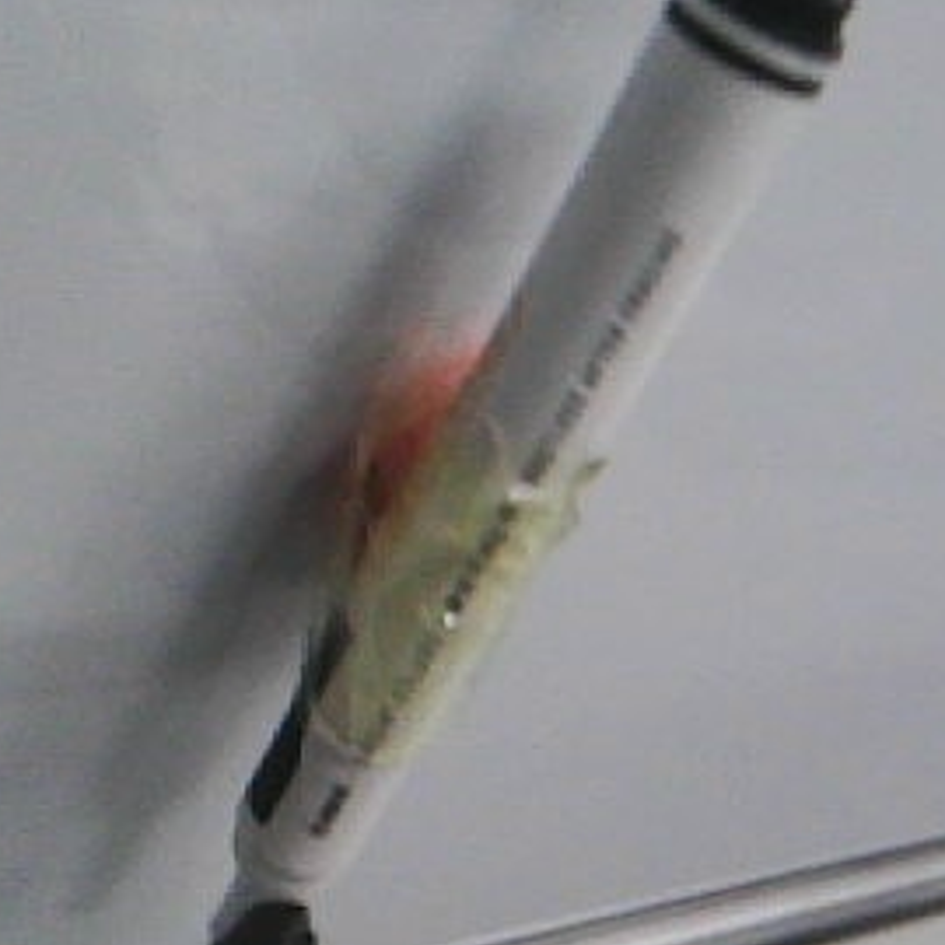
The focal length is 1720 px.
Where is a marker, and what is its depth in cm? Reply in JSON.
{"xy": [736, 57], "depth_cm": 14.2}
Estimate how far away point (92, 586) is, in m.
0.177
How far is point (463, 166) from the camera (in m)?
0.161
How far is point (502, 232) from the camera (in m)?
0.169
